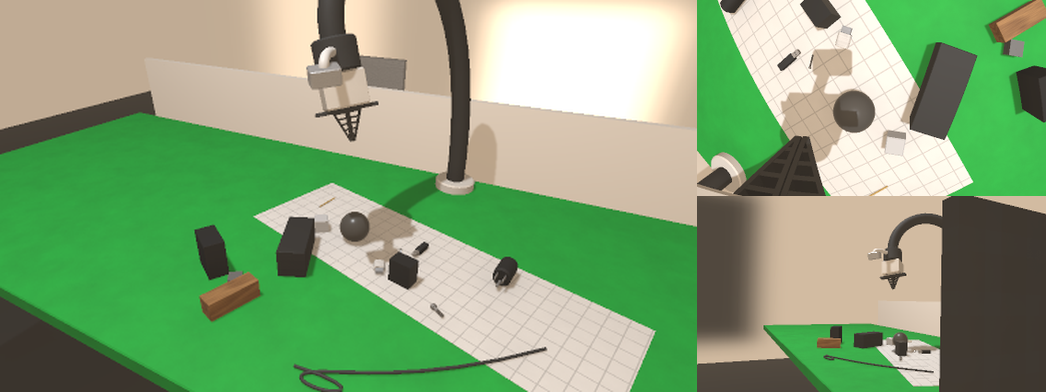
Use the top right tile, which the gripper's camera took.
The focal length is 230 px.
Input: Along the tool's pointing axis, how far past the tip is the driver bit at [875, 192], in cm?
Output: 14.3 centimeters
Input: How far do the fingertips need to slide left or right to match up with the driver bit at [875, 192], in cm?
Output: right: 3.3 centimeters
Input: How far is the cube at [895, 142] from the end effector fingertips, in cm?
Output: 21.0 centimeters
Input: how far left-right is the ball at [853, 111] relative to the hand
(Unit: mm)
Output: right: 11 millimeters
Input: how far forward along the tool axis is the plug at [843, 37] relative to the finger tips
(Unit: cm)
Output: 21.5 centimeters
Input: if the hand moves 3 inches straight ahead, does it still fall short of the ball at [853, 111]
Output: yes
